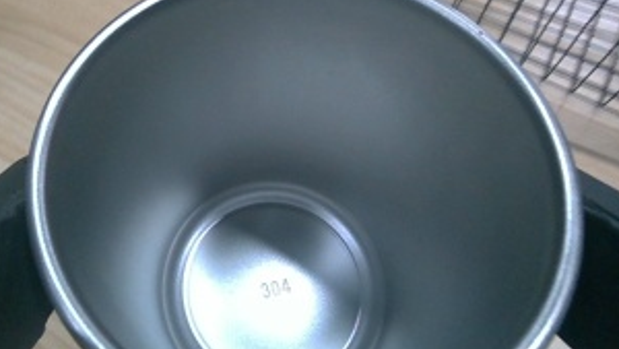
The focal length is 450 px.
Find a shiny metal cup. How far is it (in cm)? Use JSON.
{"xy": [304, 207], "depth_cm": 11.7}
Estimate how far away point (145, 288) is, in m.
0.092
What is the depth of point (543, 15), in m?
0.238
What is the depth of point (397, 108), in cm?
9.1
